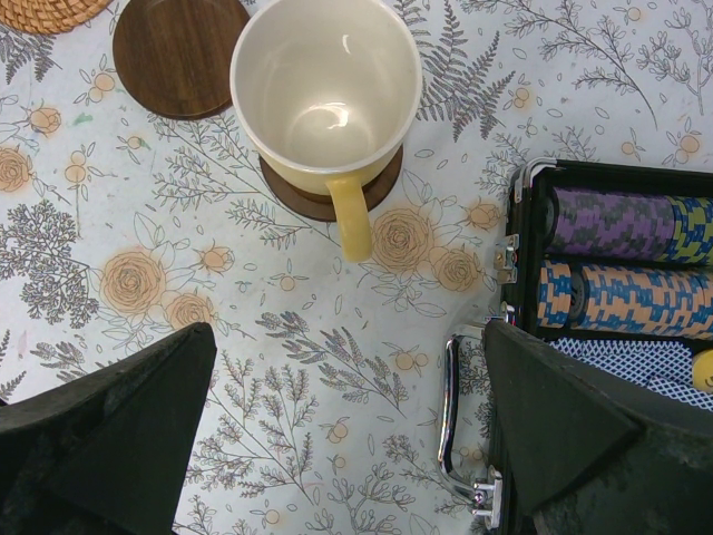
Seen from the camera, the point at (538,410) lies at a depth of 11 cm.
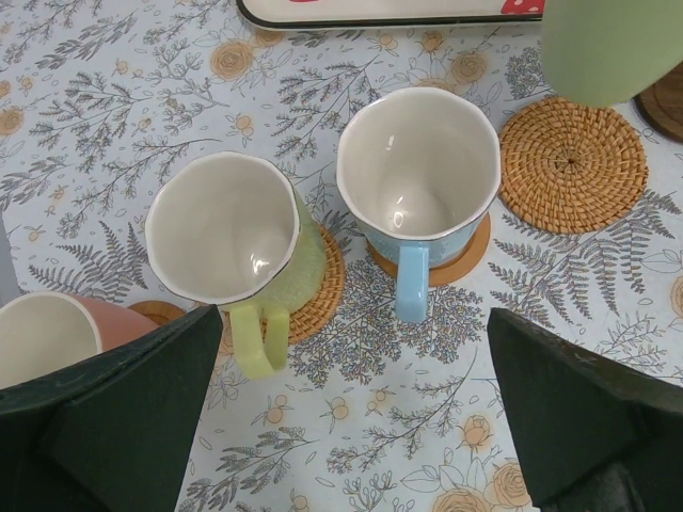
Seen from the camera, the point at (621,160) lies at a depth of 32 cm.
